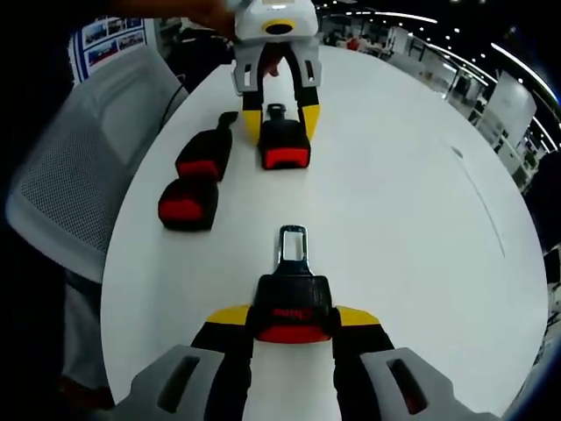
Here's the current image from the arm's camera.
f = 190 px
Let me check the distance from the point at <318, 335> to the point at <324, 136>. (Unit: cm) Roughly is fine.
Roughly 24 centimeters.
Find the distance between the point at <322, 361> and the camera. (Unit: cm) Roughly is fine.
Roughly 11 centimeters.
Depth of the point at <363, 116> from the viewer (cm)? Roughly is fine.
Roughly 30 centimeters.
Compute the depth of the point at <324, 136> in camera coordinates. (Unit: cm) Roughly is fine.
Roughly 25 centimeters.
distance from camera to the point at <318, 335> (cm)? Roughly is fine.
Roughly 10 centimeters.
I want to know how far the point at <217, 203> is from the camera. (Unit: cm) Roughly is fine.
Roughly 17 centimeters.
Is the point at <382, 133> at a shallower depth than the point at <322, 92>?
Yes.
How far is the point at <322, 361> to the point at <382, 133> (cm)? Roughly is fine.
Roughly 33 centimeters.
